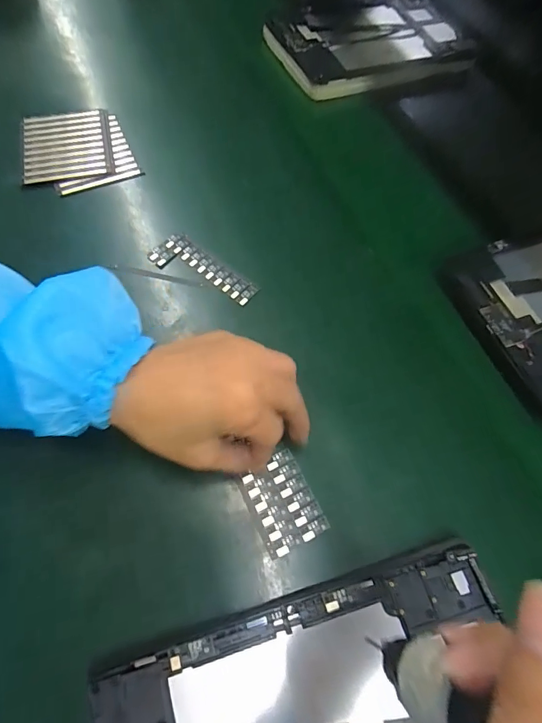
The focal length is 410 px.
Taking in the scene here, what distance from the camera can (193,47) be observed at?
663mm

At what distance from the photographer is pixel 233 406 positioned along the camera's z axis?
217 mm

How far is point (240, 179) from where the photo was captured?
99.7cm

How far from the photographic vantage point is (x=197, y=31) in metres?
0.63

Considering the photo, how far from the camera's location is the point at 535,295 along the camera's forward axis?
0.37 meters

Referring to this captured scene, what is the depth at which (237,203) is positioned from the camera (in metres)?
1.04

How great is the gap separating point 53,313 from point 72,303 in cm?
1.1

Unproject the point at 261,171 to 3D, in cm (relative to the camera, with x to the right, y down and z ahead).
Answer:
(-2.6, -46.5, 97.2)

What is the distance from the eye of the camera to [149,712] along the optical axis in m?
0.23

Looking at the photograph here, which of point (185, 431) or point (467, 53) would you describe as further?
point (467, 53)

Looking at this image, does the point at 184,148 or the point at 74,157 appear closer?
the point at 74,157

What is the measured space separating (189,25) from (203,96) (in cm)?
16.5

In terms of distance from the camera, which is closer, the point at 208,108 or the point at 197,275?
the point at 197,275

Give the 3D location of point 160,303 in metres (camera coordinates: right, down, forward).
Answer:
(-0.097, -0.050, 0.343)

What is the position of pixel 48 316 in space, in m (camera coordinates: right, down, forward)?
(-0.122, -0.025, 0.212)

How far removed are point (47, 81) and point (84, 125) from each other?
0.680 feet

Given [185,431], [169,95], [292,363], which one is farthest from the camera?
[169,95]

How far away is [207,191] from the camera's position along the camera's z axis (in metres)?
1.01

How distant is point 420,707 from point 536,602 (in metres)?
0.07

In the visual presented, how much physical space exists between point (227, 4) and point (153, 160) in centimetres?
34.0

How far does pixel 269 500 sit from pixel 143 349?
0.14 metres

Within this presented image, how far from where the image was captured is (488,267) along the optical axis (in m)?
0.38

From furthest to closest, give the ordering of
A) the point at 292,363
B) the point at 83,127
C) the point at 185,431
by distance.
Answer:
the point at 83,127 > the point at 292,363 > the point at 185,431
